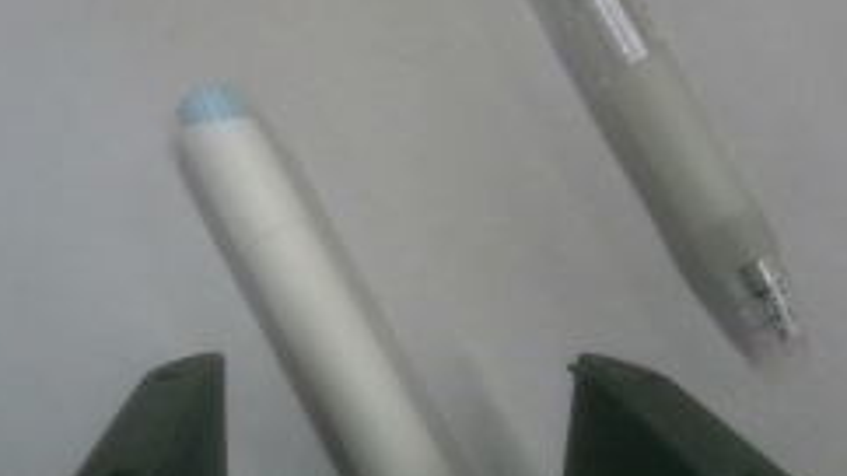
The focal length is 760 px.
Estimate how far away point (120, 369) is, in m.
0.128
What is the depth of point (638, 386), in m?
0.085
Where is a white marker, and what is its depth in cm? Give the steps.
Pixel: (358, 411)
Edge pixels: (353, 460), (423, 421)
Size in the image = sqrt((423 - 353)**2 + (460 - 421)**2) = 80 px
Actual size ~ 1.3 cm
Distance from the camera = focal length * actual size / size in the image = 760 * 1.3 / 80 = 12.3 cm
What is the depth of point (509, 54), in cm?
13.9
